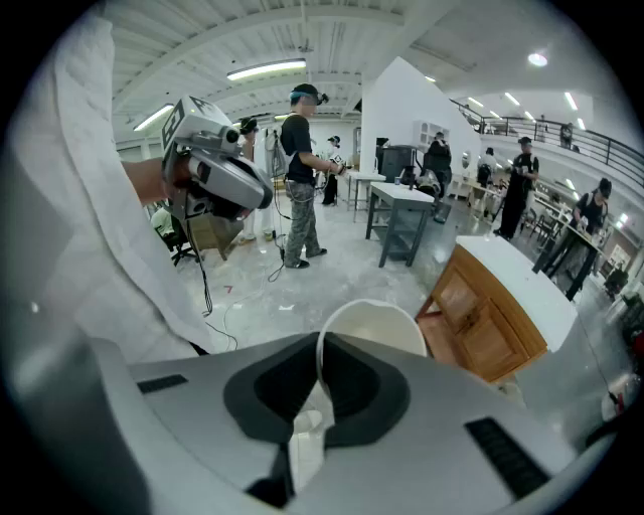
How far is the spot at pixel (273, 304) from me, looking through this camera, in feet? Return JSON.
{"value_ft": 4.1}

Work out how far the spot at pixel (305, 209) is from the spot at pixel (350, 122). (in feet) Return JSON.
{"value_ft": 17.3}

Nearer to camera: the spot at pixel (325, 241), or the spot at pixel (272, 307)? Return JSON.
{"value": "spot at pixel (272, 307)"}

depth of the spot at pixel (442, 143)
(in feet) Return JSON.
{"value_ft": 5.8}

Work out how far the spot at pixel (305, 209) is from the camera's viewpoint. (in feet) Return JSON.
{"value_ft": 4.1}

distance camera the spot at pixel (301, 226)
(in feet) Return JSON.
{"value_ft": 4.4}

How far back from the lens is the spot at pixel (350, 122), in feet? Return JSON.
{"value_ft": 13.6}

